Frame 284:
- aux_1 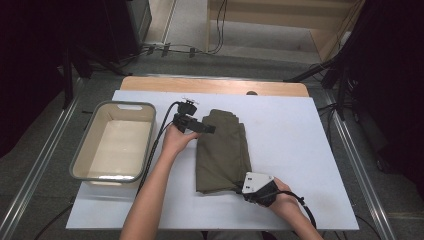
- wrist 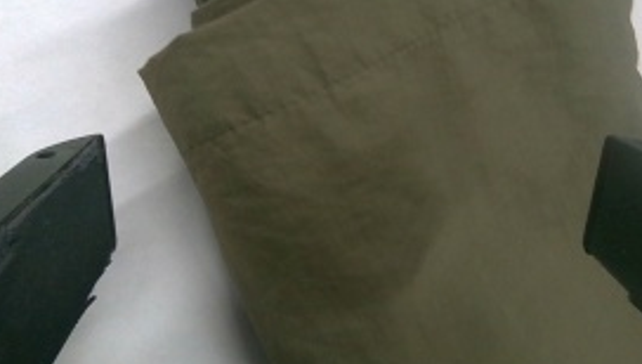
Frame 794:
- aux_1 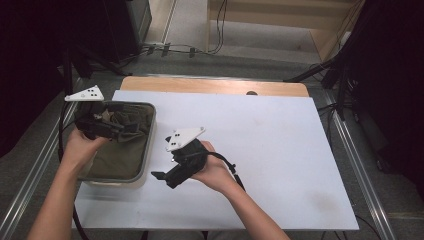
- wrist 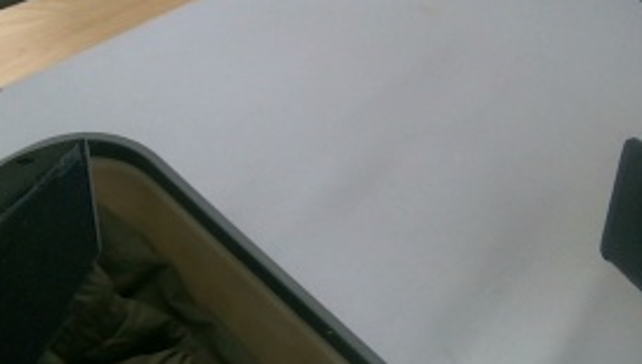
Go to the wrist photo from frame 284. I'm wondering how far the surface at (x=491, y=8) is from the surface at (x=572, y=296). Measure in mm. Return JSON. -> {"estimate_mm": 79}
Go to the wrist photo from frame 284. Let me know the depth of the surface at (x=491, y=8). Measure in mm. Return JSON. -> {"estimate_mm": 122}
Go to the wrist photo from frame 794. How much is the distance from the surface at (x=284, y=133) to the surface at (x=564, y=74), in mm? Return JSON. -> {"estimate_mm": 283}
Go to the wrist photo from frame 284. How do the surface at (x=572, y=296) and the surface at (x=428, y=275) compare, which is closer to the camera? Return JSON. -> {"estimate": "surface at (x=428, y=275)"}
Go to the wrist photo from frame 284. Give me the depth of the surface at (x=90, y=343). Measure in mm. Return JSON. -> {"estimate_mm": 112}
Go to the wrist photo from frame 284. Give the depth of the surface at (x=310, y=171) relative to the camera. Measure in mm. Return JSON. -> {"estimate_mm": 101}
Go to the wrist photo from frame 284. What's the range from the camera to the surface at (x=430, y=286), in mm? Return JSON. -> {"estimate_mm": 112}
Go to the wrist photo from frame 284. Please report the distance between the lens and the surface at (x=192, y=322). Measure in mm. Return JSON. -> {"estimate_mm": 123}
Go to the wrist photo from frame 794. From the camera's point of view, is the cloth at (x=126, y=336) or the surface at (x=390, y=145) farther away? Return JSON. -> {"estimate": "surface at (x=390, y=145)"}
